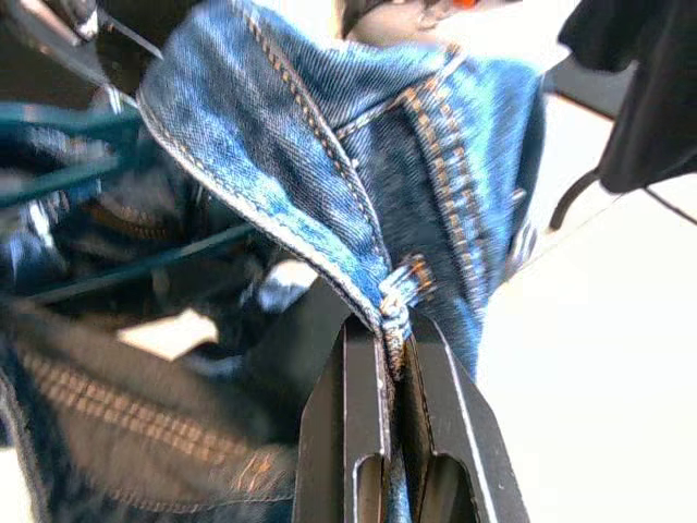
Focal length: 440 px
How far is point <514, 75> from where the picture was taken (cm)? Digits only.

11.6

camera to point <490, 219> distance pls
Report lengths in cm. Digits only.

11.6

what is distance of point <184, 475> to the camera
Report lengths in cm. Digits only.

13.1

What is the distance between the camera and point <480, 484> (cm)? Digits only.

6.0

Tell me the distance from the viewpoint to point <452, 88>. Report lengths in cm. Digits only.

10.6

For this image, determine the depth of point <437, 469>. Report lengths in cm. Digits only.

6.5

Distance of point <168, 454> from camera < 7.3 cm?

No

Distance of point <480, 484> relative to point <490, 219> (cm)? Digits only.

7.2

